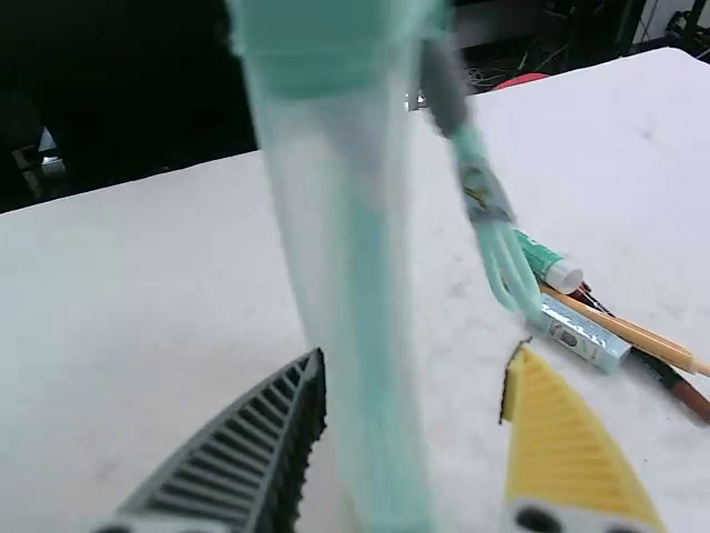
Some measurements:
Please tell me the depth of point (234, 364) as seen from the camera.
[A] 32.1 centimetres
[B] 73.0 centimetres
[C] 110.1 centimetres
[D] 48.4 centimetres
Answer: A
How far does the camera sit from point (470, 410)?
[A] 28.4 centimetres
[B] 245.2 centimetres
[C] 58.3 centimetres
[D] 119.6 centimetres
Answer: A
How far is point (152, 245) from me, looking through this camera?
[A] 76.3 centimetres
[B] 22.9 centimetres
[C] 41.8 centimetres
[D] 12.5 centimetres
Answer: C
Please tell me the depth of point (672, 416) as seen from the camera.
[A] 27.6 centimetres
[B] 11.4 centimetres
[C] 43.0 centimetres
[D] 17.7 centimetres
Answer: A
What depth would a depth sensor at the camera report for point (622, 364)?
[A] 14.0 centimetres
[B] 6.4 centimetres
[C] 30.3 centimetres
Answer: C
